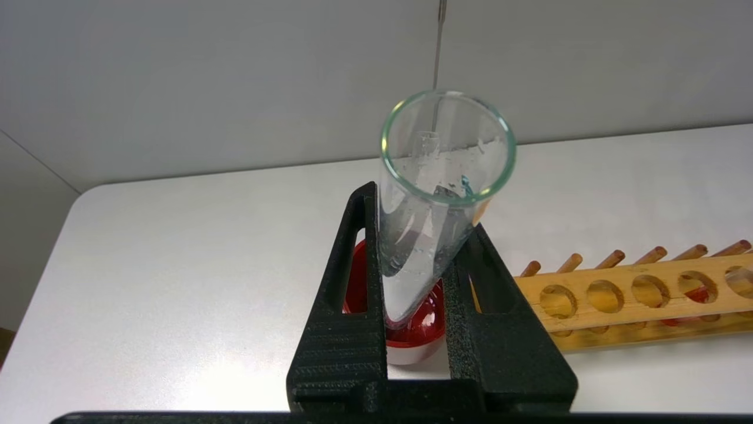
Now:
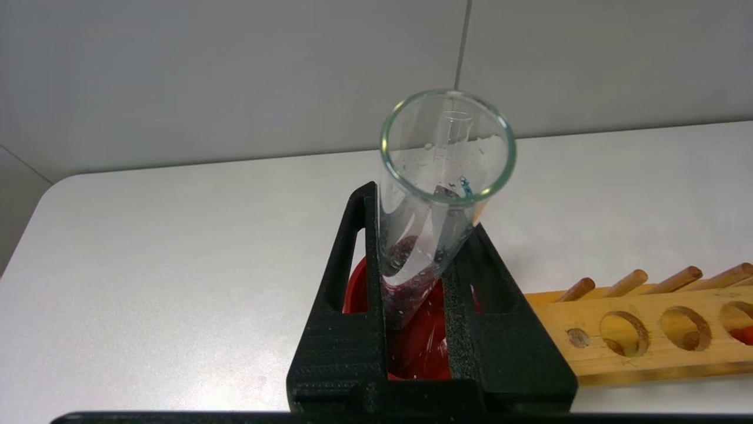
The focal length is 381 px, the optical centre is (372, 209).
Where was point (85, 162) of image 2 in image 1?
[110, 174]
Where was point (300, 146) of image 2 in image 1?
[300, 157]
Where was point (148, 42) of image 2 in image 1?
[172, 73]
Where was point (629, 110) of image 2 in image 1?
[584, 122]
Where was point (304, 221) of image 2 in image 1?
[304, 222]
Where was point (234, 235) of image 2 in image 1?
[243, 235]
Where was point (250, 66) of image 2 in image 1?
[257, 91]
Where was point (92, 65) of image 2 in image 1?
[123, 92]
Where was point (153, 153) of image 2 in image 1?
[170, 165]
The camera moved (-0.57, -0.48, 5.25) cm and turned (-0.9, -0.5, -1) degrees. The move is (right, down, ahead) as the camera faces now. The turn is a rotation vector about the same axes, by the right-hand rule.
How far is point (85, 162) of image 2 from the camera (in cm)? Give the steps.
In image 1: (110, 174)
Lens distortion: small
With the camera's turn undone = (110, 174) rotated by (0.9, 0.5, 1) degrees = (115, 164)
Disparity in x = 115 − 85 = 30 px
Pixels from centre = 115 − 372 = -257 px
Depth = (focal length × move right − pixels from centre × move ahead) ÷ disparity = (381 × (-0.57) − (-257) × 5.25) ÷ 30 = (-217.17 − (-1349.25)) ÷ 30 = 1132.08 ÷ 30 = 37.7 cm
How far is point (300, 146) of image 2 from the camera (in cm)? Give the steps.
In image 1: (300, 157)
Lens distortion: small
With the camera's turn undone = (300, 157) rotated by (0.9, 0.5, 1) degrees = (304, 150)
Disparity in x = 304 − 300 = 4 px, too small to triangulate
Depth ≈ 36.9 cm
